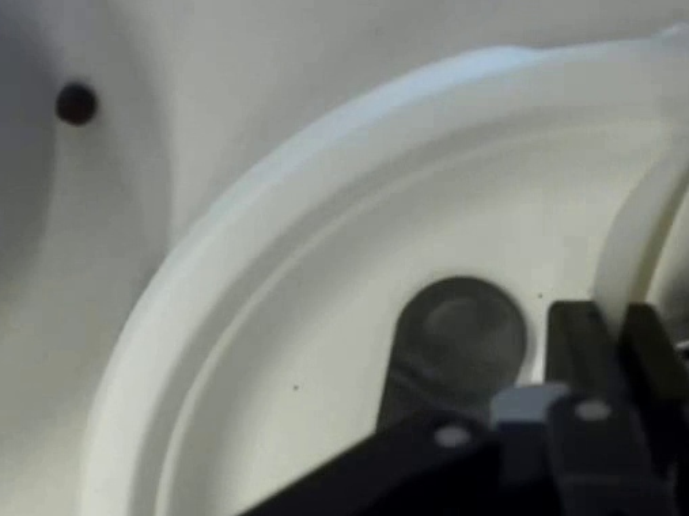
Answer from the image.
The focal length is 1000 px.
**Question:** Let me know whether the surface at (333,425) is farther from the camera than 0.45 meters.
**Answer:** no

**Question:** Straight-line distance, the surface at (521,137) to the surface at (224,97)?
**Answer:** around 0.060 meters

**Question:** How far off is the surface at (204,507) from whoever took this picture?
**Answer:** around 0.215 meters

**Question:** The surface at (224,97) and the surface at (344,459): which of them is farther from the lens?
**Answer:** the surface at (224,97)

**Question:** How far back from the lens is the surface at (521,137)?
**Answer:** around 0.185 meters

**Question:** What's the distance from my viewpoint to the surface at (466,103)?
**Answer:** around 0.179 meters

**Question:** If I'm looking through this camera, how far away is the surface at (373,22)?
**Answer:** around 0.197 meters

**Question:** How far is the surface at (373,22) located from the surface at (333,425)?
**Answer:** around 0.084 meters

